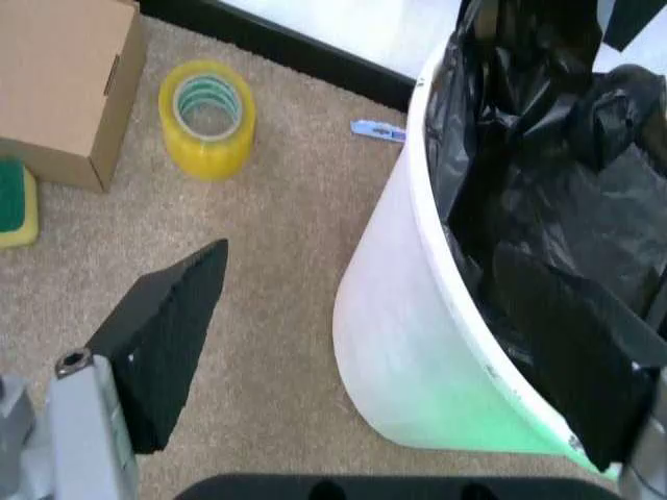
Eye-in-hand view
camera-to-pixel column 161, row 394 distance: 85 millimeters.
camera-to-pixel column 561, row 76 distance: 267 millimeters.
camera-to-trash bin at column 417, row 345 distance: 241 millimeters.
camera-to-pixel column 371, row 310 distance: 296 millimeters.
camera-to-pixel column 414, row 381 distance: 265 millimeters.
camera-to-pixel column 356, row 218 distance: 506 millimeters.
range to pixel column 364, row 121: 569 millimeters.
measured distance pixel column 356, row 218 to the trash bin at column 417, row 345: 280 millimeters.
